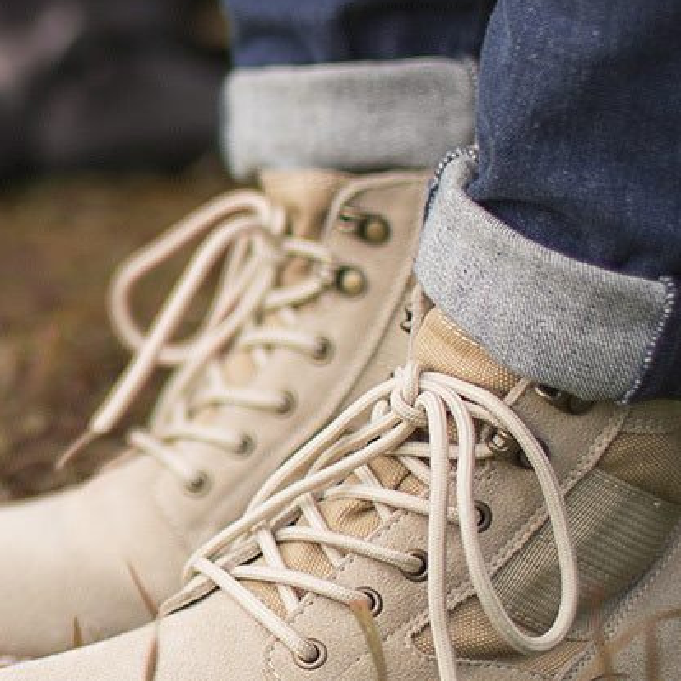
What's the camera's distance to the boot lace bow at column 438, row 492?
56.4 cm

What's the camera's distance to the boot tongue at column 389, row 469?
58.6 cm

What's the camera's distance to point column 295, row 313?
69.9 cm

What's the camera's distance to the rolled denim cuff at column 591, row 311?
54.5 cm

What's the camera's distance to point column 481, row 359?
57.3 cm

